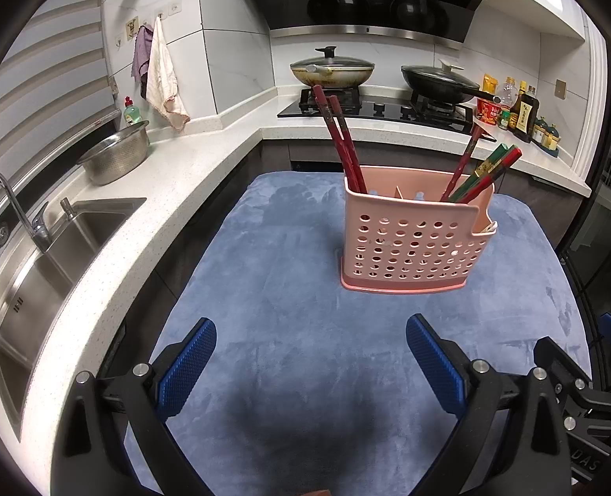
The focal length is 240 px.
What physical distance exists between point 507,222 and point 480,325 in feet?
0.905

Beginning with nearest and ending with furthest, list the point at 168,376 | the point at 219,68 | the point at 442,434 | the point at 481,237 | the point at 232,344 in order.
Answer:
the point at 168,376
the point at 442,434
the point at 481,237
the point at 232,344
the point at 219,68

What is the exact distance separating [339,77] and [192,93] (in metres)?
0.484

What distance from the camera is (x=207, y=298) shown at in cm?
31.7

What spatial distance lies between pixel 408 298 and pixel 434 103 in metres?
0.828

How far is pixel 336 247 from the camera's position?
0.364 meters

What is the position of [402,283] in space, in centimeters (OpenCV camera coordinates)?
(12.4, 4.6, 28.8)

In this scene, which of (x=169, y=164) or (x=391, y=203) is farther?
(x=169, y=164)

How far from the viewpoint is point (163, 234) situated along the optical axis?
34.4 centimetres

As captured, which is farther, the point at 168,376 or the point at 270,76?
the point at 270,76

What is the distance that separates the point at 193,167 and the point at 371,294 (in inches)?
17.94

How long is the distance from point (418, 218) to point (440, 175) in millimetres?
77

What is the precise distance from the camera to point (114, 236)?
334 millimetres

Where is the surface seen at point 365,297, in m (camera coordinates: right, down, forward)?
(0.078, 0.064, 0.299)

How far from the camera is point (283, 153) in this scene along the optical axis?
2.323ft

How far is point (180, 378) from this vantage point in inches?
2.73

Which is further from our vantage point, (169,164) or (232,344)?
(169,164)

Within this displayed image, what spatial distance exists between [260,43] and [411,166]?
852 mm

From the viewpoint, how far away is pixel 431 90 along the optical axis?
63.4 centimetres

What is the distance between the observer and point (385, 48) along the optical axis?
0.782 meters

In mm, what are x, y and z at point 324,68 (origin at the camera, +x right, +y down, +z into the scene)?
(57, -571, 609)

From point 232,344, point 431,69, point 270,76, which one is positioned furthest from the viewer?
point 270,76

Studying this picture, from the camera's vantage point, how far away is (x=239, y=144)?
0.554 metres
